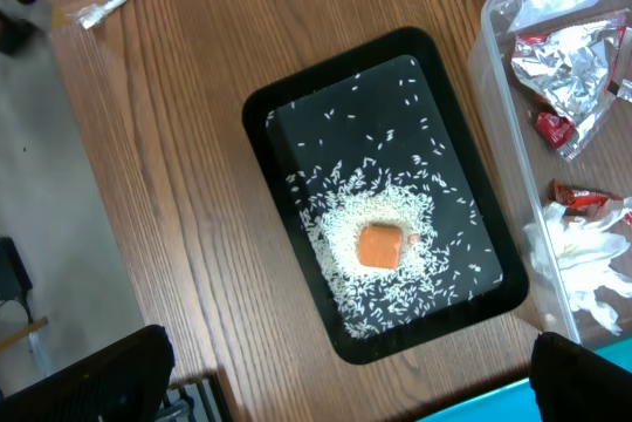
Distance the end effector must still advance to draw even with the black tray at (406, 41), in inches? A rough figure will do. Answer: 13
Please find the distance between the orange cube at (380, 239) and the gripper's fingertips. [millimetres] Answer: 262
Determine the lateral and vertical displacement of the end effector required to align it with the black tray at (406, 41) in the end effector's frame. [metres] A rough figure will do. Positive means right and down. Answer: (+0.05, -0.06)
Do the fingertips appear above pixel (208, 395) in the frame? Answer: yes
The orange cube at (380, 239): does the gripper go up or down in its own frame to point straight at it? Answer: down
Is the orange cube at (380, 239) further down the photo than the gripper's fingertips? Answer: no
